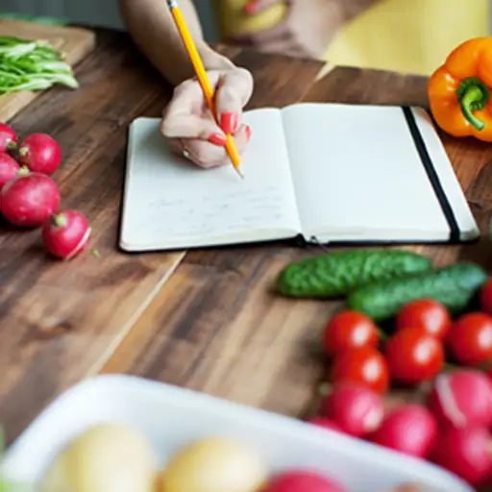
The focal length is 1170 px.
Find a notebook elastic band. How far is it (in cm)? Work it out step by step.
Location: (432, 175)
Endpoints: (405, 106), (458, 240)
Size in pixels = √((458 − 405)² + (240 − 106)²) = 144 px
Physical size ≈ 11.3 cm
Depth = focal length × physical size / size in pixels = 1170 × 11.3 / 144 = 91.8 cm
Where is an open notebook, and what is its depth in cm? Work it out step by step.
Location: (299, 182)
Endpoints: (126, 193), (455, 176)
Size in pixels = √((455 − 126)² + (193 − 176)²) = 329 px
Physical size ≈ 25.5 cm
Depth = focal length × physical size / size in pixels = 1170 × 25.5 / 329 = 90.7 cm
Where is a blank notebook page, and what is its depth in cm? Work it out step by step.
Location: (367, 175)
Endpoints: (286, 133), (473, 227)
Size in pixels = √((473 − 286)² + (227 − 133)²) = 209 px
Physical size ≈ 16.3 cm
Depth = focal length × physical size / size in pixels = 1170 × 16.3 / 209 = 91.2 cm
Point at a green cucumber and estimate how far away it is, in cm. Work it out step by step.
Location: (346, 272)
Endpoints: (277, 283), (427, 258)
Size in pixels = √((427 − 277)² + (283 − 258)²) = 152 px
Physical size ≈ 10.4 cm
Depth = focal length × physical size / size in pixels = 1170 × 10.4 / 152 = 80.1 cm
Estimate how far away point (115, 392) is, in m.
0.69
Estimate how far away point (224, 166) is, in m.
0.94
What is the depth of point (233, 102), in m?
0.95
